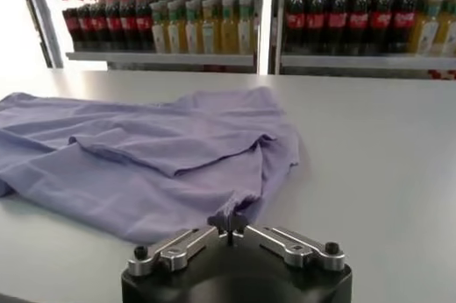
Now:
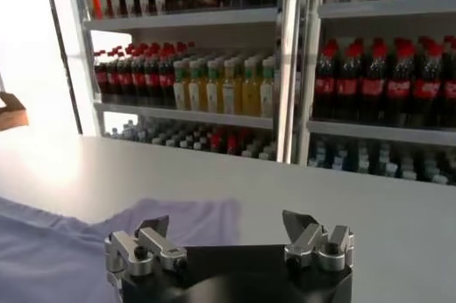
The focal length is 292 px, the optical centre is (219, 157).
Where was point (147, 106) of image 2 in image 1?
[125, 51]
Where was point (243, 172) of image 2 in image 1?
[251, 81]
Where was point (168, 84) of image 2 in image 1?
[146, 27]
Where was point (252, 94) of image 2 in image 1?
[230, 32]
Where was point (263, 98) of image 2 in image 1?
[241, 36]
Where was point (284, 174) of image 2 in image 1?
[284, 81]
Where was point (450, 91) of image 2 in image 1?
[399, 21]
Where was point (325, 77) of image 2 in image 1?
[297, 13]
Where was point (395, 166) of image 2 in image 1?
hidden
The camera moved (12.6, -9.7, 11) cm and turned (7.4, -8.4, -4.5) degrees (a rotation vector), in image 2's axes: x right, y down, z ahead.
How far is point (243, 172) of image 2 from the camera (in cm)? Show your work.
In image 1: (251, 81)
Lens distortion: small
Without the rotation = (251, 81) rotated by (-7.4, 8.4, 4.5) degrees = (299, 123)
Parallax in x = 299 − 243 = 56 px
Pixels from centre = 299 − 219 = 80 px
Depth = (focal length × move right − pixels from centre × move ahead) ÷ parallax = (292 × 12.6 − 80 × 11) ÷ 56 = (3679.2 − 880) ÷ 56 = 2799.2 ÷ 56 = 50.0 cm
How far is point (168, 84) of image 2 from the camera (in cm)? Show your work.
In image 1: (146, 27)
Lens distortion: small
Without the rotation = (146, 27) rotated by (-7.4, 8.4, 4.5) degrees = (201, 69)
Parallax in x = 201 − 168 = 33 px
Pixels from centre = 201 − 219 = -18 px
Depth = (focal length × move right − pixels from centre × move ahead) ÷ parallax = (292 × 12.6 − (-18) × 11) ÷ 33 = (3679.2 − (-198)) ÷ 33 = 3877.2 ÷ 33 = 117.5 cm
